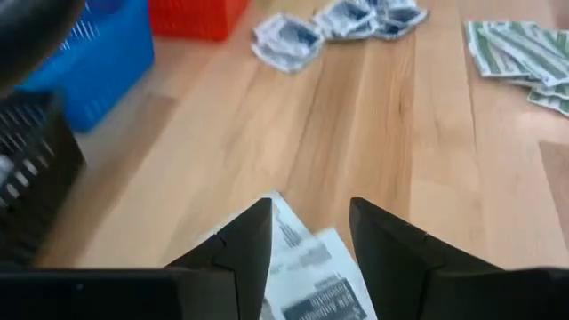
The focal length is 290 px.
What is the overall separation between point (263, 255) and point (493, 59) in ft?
0.88

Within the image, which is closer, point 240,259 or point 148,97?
point 240,259

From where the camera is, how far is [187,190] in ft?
0.60

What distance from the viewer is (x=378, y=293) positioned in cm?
8.2

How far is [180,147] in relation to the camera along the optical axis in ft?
0.66

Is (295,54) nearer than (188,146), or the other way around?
(188,146)

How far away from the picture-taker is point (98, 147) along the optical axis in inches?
7.93

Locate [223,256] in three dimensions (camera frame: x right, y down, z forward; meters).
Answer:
(-0.014, 0.020, 0.063)

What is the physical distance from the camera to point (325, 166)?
193 millimetres

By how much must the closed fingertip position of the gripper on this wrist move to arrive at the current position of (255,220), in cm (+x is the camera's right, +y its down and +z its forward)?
(-1.9, -0.2, -2.6)

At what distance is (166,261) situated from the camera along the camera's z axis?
15.8 centimetres

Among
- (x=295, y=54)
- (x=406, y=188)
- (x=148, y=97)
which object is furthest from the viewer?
(x=295, y=54)

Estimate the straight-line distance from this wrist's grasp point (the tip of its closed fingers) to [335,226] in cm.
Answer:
6.6

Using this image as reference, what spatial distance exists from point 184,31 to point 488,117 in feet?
0.88

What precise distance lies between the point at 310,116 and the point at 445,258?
166 millimetres

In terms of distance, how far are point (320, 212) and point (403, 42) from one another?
194 millimetres

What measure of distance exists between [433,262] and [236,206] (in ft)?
0.43

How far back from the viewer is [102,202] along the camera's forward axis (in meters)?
0.18

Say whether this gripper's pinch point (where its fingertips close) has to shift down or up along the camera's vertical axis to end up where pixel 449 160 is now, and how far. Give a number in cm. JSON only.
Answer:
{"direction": "up", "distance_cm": 2.0}

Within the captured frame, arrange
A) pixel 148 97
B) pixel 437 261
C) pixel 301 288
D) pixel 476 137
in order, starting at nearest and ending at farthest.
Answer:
pixel 437 261, pixel 301 288, pixel 476 137, pixel 148 97

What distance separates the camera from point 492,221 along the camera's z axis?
17.2 cm

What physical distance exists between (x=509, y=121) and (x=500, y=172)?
2.08 inches

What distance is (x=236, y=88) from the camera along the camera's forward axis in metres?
0.23

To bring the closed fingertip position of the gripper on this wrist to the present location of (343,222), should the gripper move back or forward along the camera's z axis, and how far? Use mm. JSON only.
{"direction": "forward", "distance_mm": 61}

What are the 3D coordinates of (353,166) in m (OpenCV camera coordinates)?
(0.045, 0.003, 0.193)

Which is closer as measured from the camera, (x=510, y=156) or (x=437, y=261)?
(x=437, y=261)

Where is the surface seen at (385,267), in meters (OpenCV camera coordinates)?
(0.027, 0.028, 0.077)
